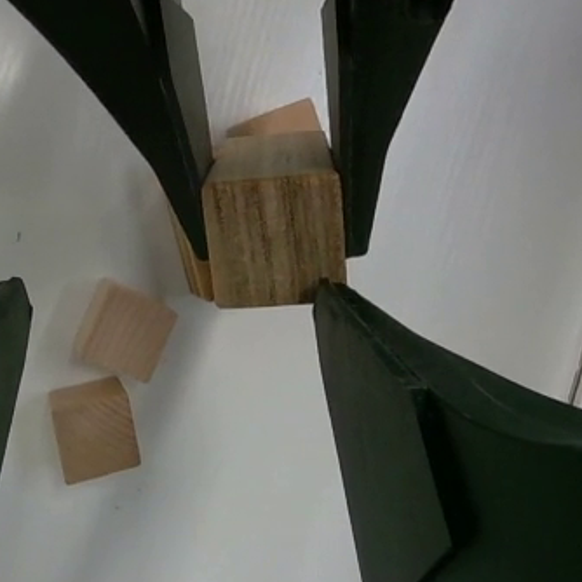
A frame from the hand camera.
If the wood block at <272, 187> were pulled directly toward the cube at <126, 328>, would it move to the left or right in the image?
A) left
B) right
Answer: A
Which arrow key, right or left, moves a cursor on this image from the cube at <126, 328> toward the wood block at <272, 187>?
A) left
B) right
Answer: B
